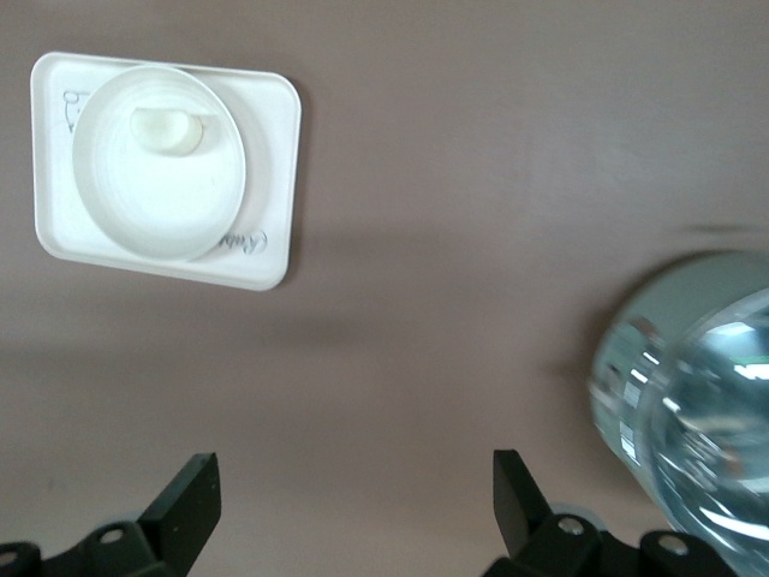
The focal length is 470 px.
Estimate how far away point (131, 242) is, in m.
0.518
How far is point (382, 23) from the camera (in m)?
0.439
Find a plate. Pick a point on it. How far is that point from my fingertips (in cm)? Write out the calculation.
Where the fingertips would meet: at (356, 459), depth ~ 16.4 cm
Plate: at (166, 207), depth ~ 50.5 cm
Ahead = object depth - fingertip depth = 50.5 - 16.4 = 34.1 cm
Right of the fingertips ~ -23.1 cm
Down from the fingertips ~ -15.1 cm
Straight-line distance = sqrt(ahead**2 + right**2 + down**2) = sqrt(34.1**2 + (-23.1)**2 + (-15.1)**2) = 43.9 cm
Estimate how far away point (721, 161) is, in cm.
41.6
